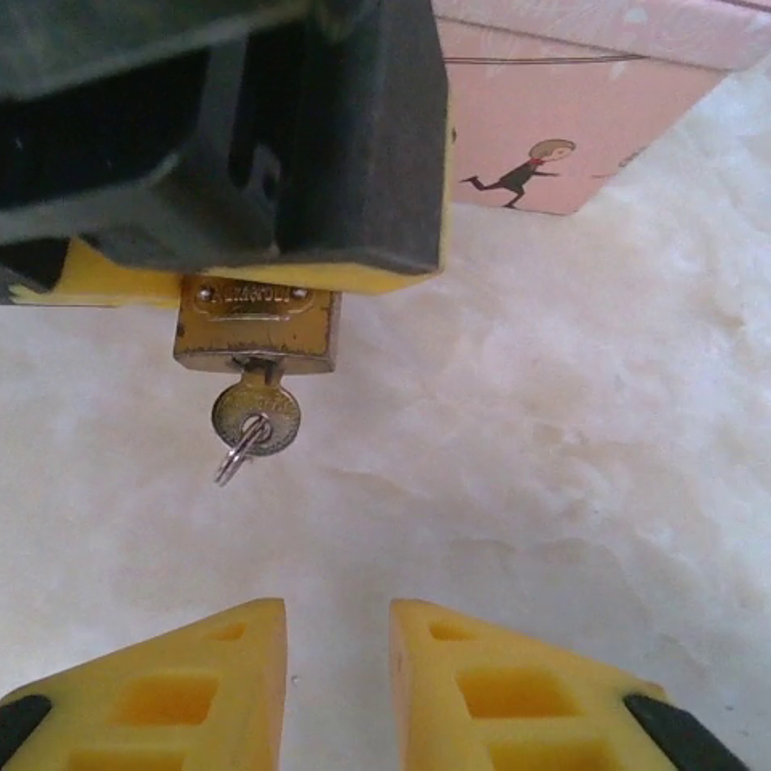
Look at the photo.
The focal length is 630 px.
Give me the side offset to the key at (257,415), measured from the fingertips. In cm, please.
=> Left by 1.5 cm.
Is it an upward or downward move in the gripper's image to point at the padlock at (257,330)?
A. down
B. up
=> B
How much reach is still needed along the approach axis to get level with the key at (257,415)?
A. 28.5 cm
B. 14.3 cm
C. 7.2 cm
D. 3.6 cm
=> D
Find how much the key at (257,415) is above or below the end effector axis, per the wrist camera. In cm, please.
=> Up by 1.7 cm.
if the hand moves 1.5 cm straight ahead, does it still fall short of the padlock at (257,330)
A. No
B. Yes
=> B
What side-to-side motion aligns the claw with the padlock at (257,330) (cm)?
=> Left by 1.4 cm.
